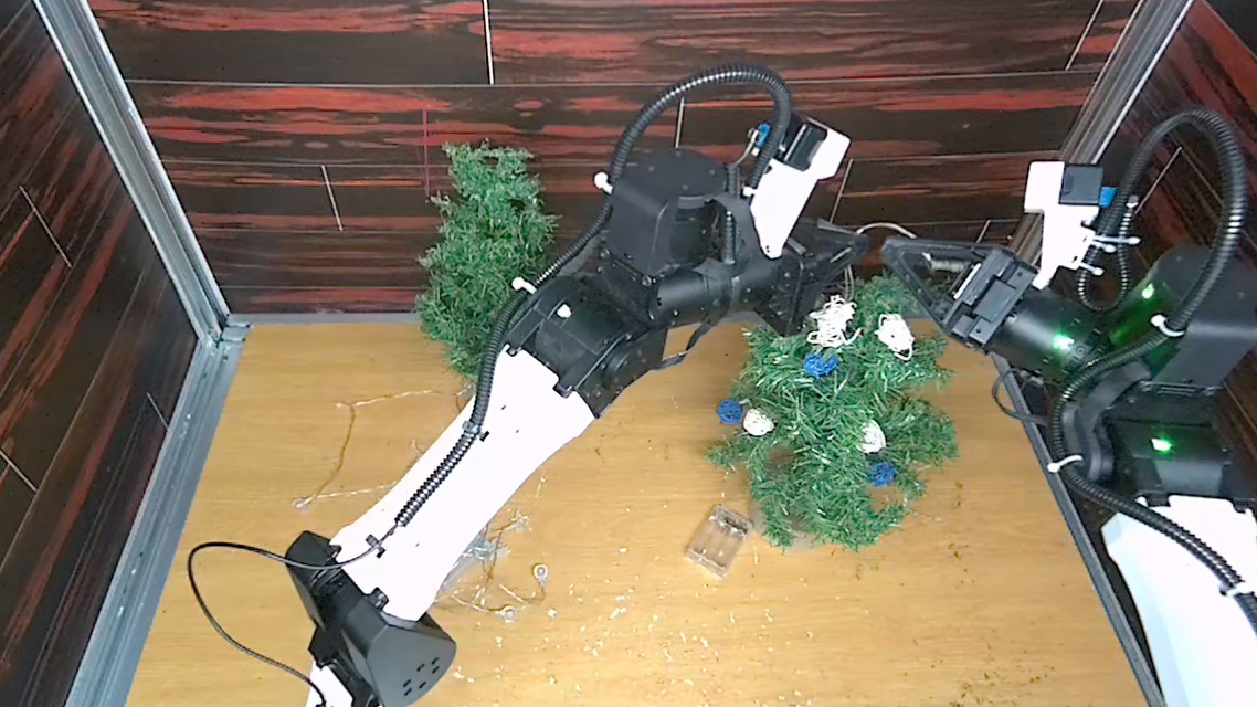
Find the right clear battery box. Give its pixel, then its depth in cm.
(720, 534), 98.4 cm
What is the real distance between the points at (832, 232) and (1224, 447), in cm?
27.9
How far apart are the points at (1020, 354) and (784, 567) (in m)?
0.454
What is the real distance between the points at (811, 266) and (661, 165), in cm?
12.8
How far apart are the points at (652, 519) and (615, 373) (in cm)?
52.5
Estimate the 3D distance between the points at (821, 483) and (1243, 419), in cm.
41.8
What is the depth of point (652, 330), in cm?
52.4
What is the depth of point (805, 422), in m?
0.771
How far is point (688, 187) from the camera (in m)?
0.495
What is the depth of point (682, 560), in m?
0.971
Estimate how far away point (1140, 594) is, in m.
0.489
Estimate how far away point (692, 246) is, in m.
0.518
